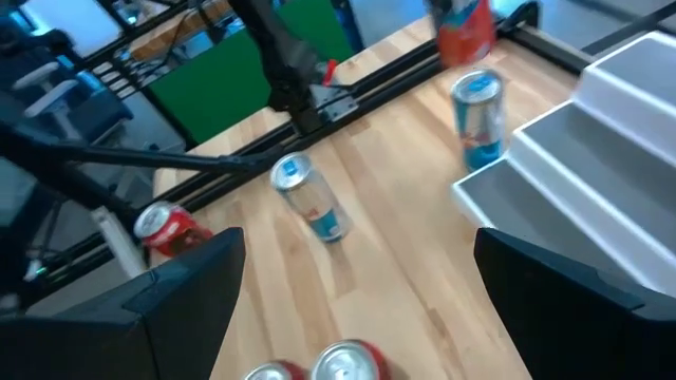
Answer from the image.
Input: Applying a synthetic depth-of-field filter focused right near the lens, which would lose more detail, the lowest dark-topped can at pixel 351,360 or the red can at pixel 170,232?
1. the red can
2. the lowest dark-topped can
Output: 1
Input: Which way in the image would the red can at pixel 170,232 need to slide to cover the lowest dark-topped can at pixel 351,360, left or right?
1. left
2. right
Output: 2
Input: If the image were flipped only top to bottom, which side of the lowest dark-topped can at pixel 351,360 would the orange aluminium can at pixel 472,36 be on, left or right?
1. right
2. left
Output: 1
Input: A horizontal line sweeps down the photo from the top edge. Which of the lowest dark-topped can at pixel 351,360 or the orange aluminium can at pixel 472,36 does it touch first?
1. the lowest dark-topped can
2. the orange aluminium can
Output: 2
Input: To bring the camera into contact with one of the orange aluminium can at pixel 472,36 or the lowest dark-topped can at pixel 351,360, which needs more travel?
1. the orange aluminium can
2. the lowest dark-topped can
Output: 1
